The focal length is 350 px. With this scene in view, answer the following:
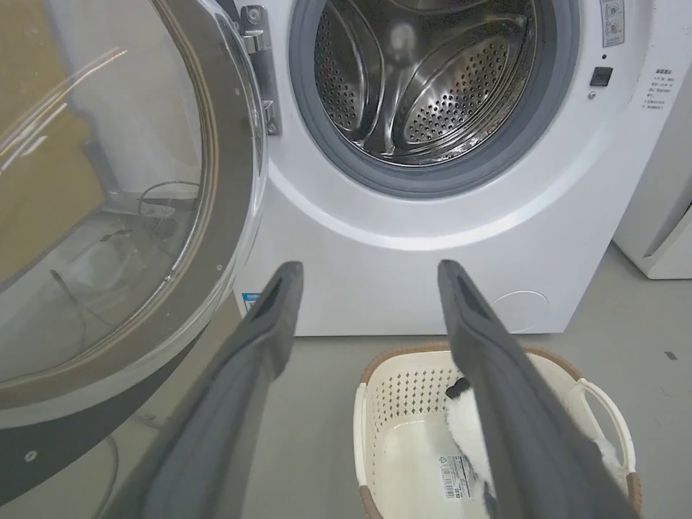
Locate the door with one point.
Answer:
(78, 215)

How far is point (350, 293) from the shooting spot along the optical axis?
1.962 ft

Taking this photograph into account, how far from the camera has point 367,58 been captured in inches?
28.21

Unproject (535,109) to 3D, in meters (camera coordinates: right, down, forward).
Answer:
(0.239, -0.190, 0.420)

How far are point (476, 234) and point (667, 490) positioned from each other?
0.455 meters

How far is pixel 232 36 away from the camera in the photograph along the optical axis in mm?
329

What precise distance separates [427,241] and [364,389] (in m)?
0.237

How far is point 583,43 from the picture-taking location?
369 mm

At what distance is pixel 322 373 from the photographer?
0.640 metres

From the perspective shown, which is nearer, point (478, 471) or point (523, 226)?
point (478, 471)

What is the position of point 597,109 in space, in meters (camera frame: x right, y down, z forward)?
(0.317, -0.191, 0.409)

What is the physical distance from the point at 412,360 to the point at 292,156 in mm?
328

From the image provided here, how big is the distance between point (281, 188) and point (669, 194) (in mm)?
823

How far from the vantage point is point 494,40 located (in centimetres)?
66.5

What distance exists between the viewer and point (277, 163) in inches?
18.95

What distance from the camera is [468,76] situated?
70.1cm

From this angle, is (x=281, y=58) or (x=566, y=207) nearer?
(x=281, y=58)
